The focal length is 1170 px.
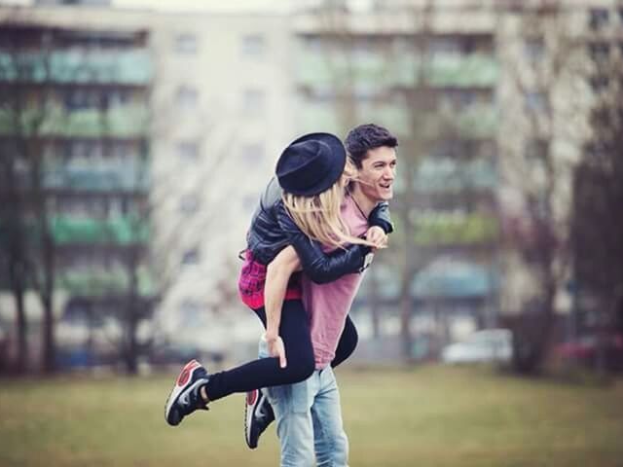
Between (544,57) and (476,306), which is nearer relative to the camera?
(544,57)

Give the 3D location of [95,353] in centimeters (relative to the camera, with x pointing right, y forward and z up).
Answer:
(-875, 4721, -488)

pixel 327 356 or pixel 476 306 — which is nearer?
pixel 327 356

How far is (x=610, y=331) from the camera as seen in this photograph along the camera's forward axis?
34.7 meters

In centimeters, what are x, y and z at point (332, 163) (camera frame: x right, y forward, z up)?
(8, 427, 25)

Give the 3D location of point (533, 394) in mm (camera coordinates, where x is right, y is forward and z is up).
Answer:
(5343, 28069, -3870)

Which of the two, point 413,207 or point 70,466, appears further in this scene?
point 413,207

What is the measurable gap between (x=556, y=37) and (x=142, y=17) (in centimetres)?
2381

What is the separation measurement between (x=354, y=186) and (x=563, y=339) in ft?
147

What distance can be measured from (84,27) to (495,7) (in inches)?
811

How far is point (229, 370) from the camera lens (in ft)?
14.8

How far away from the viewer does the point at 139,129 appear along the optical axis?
1595 inches

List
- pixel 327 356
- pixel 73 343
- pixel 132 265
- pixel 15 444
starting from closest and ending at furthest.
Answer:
1. pixel 327 356
2. pixel 15 444
3. pixel 132 265
4. pixel 73 343

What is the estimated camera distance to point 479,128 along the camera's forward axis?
43.3 meters

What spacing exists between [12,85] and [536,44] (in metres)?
17.2

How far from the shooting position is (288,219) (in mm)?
4292

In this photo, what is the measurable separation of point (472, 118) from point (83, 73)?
14.2 metres

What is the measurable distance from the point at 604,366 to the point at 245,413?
31.4 m

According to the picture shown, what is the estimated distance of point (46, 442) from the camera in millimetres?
18495

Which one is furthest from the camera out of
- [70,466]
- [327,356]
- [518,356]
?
[518,356]

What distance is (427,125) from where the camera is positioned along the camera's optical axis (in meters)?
41.1

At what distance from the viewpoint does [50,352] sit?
38.5 m

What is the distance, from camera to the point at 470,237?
46.6 meters
